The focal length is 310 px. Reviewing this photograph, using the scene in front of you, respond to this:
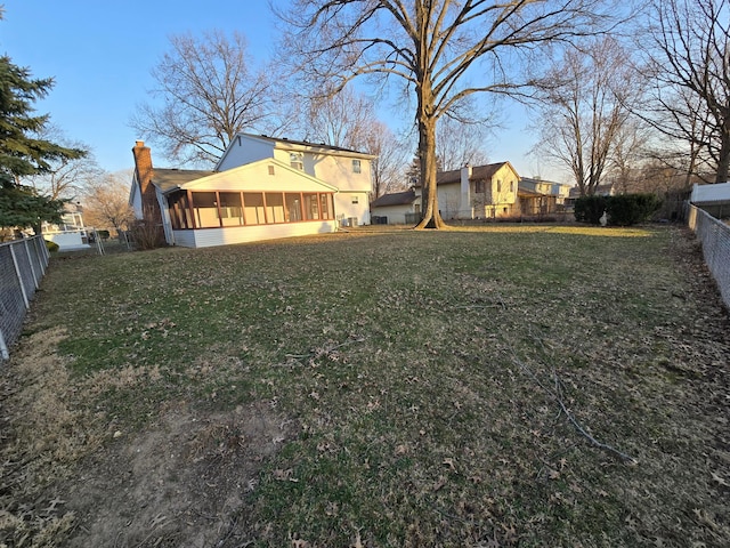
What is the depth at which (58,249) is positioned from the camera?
66.9 feet

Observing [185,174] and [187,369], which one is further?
[185,174]

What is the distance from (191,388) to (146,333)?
1862 mm

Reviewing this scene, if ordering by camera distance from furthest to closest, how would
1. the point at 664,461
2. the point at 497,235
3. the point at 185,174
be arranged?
the point at 185,174, the point at 497,235, the point at 664,461

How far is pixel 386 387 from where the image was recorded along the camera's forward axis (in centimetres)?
317

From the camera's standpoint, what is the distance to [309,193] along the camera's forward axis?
18.6 meters

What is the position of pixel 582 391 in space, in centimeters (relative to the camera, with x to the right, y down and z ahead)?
(206, 111, 297)

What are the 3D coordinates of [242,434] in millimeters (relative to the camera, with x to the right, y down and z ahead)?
(-1013, 1323, 2586)

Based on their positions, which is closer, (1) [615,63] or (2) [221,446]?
(2) [221,446]

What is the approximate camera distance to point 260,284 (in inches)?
261

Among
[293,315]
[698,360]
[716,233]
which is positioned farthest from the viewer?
[716,233]

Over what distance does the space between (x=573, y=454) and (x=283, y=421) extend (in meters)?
2.28

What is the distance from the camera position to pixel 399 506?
199cm

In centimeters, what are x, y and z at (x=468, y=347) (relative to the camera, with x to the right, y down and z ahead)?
(127, 91, 386)

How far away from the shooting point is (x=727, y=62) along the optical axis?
17562 mm

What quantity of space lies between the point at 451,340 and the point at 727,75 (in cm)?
2666

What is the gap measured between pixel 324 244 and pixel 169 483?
10.9m

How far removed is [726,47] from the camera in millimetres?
17469

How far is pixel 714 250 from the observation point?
6.14m

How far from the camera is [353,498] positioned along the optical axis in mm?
2045

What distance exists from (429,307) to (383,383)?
2129 mm

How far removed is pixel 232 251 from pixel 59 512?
1102 centimetres

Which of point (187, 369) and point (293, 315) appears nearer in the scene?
point (187, 369)
